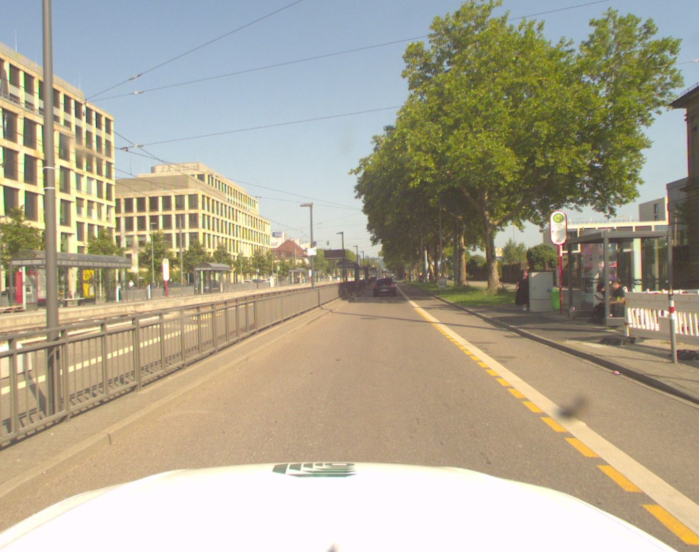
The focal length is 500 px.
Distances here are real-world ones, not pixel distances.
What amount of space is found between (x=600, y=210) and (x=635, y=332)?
2840 cm

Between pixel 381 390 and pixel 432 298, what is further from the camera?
pixel 432 298

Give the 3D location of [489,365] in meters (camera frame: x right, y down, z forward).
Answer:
(2.38, 1.54, 8.97)

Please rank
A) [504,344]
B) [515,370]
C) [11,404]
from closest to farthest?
[11,404], [515,370], [504,344]

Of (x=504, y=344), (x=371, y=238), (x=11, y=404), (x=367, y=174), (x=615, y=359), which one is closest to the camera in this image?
(x=11, y=404)

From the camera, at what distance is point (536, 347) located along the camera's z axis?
11.6 m

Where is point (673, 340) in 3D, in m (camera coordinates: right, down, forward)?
(6.05, 1.19, 10.04)

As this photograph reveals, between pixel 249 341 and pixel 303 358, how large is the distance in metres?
1.84

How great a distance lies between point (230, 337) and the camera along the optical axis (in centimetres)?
984

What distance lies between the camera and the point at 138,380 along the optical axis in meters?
6.21

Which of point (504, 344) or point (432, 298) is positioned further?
point (432, 298)

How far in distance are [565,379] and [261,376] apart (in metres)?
4.56

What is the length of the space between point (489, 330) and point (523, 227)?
3192 cm

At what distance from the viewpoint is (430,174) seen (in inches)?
1021

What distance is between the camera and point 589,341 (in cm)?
1165

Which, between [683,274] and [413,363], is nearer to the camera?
[413,363]

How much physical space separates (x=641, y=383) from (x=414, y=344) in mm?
4702

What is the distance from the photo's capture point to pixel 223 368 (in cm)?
776

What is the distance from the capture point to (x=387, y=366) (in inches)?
345

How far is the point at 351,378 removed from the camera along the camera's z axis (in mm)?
7684

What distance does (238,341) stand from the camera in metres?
10.5

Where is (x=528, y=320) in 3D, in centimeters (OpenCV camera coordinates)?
(561, 140, 1658)

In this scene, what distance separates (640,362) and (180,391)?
7419 mm
